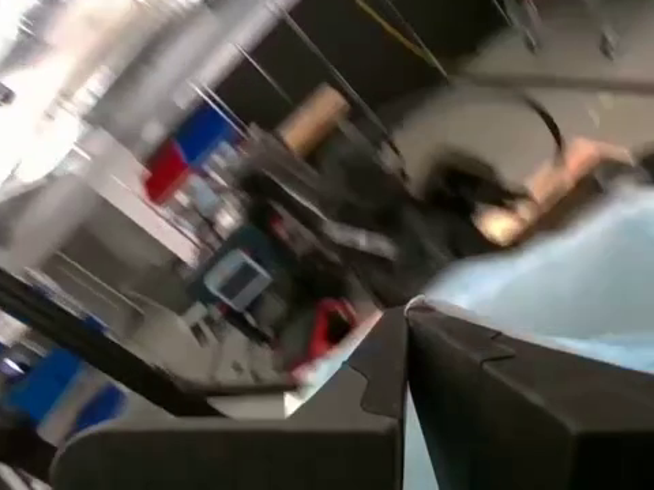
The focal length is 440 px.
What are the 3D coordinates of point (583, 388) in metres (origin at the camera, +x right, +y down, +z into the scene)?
(0.030, 0.017, 0.048)

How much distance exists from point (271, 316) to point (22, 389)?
7.623 ft

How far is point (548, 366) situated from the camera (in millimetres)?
58

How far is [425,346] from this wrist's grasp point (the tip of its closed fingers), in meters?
0.03

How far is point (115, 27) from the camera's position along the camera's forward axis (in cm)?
407.9

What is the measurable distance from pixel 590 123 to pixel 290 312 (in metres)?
2.04

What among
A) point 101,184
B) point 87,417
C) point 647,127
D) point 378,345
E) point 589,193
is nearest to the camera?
point 378,345

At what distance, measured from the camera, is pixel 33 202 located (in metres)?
4.44

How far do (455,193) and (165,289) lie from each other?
10.148 feet

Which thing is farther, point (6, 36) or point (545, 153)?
point (6, 36)

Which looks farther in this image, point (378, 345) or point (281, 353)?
point (281, 353)

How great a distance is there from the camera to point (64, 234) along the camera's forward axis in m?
4.53

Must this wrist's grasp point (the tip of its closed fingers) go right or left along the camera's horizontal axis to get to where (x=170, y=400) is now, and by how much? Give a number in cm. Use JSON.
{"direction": "left", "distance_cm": 25.5}

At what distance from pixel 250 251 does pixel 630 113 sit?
2121mm

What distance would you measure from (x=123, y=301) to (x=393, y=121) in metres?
3.29

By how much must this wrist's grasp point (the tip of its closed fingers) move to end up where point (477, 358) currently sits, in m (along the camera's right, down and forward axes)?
(0.003, -0.002, -0.045)

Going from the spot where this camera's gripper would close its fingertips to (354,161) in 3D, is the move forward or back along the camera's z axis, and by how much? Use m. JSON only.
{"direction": "forward", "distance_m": 0.271}

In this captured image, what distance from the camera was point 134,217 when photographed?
4.55 metres

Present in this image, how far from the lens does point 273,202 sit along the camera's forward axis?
0.61 metres

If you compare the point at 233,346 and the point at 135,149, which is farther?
the point at 135,149

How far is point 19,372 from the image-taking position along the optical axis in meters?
3.68

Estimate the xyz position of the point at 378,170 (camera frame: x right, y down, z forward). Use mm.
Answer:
(44, -62, 368)

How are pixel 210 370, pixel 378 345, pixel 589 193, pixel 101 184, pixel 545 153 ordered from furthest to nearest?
1. pixel 101 184
2. pixel 210 370
3. pixel 545 153
4. pixel 589 193
5. pixel 378 345

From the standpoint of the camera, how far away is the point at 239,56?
415.0cm

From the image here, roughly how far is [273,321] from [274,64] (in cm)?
258.1

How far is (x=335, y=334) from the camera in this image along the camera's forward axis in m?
2.37

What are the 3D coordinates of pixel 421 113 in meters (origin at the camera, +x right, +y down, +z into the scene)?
(0.981, -1.355, 4.469)
